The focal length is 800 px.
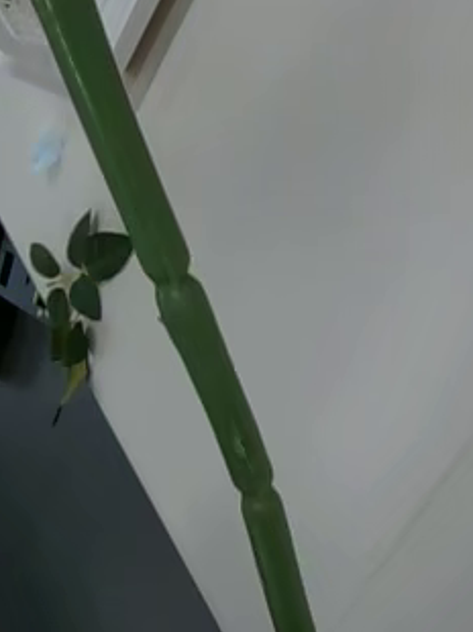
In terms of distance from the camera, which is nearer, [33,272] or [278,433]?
[278,433]

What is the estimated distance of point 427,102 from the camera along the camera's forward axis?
49.2 cm

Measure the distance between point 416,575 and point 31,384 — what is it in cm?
224.5

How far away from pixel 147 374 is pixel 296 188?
0.22 meters

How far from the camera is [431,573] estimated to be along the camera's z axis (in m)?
0.44

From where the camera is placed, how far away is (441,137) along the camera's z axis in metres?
0.48

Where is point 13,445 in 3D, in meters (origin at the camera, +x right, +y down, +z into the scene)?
(-0.697, 0.407, 2.613)

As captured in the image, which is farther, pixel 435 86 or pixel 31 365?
pixel 31 365

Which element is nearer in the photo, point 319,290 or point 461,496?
point 461,496

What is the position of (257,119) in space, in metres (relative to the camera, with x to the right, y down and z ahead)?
(0.017, -0.154, 0.626)

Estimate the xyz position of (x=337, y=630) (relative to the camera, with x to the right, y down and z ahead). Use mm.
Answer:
(63, 195, 493)

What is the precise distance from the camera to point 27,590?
7.942ft

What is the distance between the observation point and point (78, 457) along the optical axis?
2.30 metres

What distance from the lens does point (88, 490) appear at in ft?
7.31

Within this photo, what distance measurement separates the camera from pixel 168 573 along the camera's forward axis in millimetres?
1910

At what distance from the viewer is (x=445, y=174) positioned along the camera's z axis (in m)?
0.47

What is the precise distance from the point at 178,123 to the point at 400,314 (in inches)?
12.59

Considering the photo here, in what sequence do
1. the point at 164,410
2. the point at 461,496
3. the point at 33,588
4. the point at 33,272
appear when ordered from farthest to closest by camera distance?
the point at 33,588, the point at 33,272, the point at 164,410, the point at 461,496

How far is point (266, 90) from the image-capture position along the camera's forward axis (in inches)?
24.47

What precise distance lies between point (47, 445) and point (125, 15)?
6.199ft

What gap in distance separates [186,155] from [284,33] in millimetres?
139

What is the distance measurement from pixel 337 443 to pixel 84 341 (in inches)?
13.41

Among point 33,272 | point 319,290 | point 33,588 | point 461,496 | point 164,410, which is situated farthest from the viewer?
point 33,588
